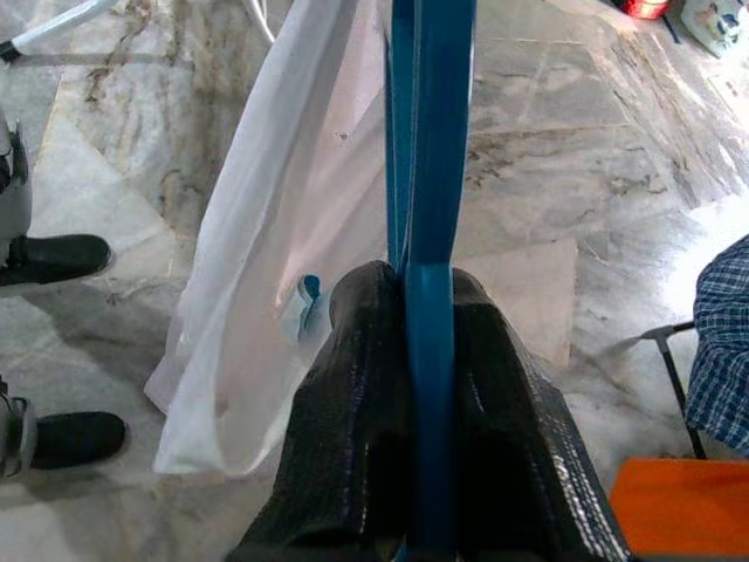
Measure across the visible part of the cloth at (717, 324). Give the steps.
True size ≈ 24.9 cm
Edge pixels: (717, 258), (717, 438)
Apparent size = 438 - 258 = 180 px
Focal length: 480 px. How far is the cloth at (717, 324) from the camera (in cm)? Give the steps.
Distance from the camera = focal length · true size / apparent size = 480 · 24.9 / 180 = 66.4 cm
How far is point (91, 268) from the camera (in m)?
0.698
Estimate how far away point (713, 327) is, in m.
0.648
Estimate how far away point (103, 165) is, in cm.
76.8
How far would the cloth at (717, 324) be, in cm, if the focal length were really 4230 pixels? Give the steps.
Distance from the camera = focal length · true size / apparent size = 4230 · 24.9 / 180 = 585.1 cm
